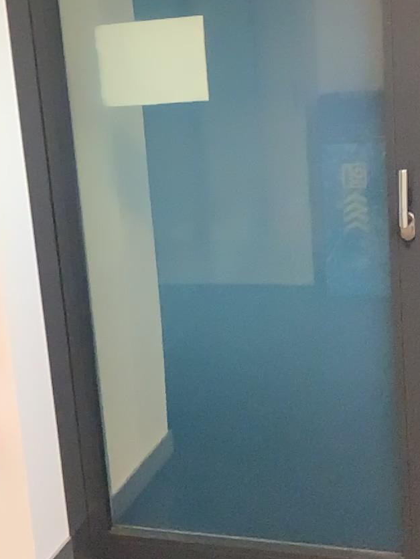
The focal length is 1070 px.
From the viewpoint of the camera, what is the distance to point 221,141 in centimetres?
272

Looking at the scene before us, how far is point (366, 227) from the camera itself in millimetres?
2630

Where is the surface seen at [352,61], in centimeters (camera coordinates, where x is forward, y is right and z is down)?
(255, 33, -52)

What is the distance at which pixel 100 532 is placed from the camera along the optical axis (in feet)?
10.1

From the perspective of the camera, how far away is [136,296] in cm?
350

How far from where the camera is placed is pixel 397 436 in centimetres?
276

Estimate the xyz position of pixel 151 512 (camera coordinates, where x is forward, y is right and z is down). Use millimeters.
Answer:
(3539, -194, 764)

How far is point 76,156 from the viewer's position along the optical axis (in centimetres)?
336

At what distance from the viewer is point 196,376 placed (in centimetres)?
291

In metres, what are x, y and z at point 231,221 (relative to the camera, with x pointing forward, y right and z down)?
(2.75, 0.05, -0.15)

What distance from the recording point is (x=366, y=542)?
2963 millimetres

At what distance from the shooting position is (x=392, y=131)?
8.22ft
